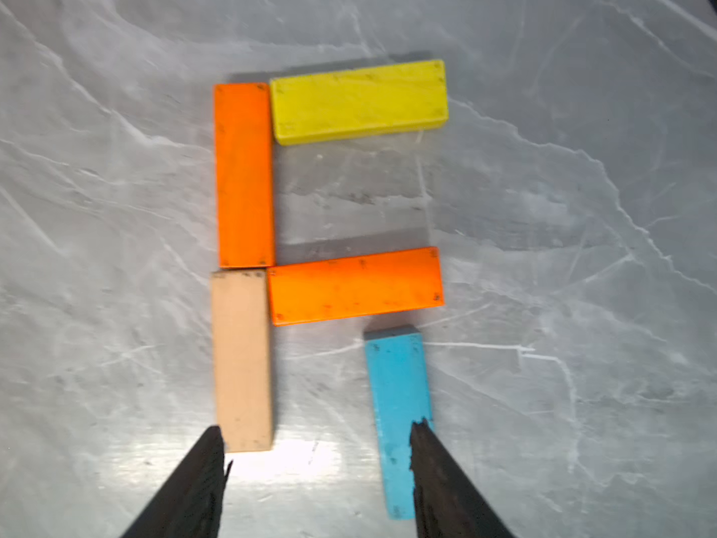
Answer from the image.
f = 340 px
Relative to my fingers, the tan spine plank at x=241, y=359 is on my left.
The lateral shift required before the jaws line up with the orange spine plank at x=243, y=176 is 1.6 in to the left.
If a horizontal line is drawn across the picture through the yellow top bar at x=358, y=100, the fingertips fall below it.
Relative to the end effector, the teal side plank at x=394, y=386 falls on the right.
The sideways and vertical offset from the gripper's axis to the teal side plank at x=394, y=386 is 1.5 in to the right and 2.0 in down.
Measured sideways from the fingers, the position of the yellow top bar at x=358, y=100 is 0.7 in to the right.
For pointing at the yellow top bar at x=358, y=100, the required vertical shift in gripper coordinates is up.
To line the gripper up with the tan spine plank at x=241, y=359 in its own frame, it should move 1.7 in to the left and 1.5 in down.
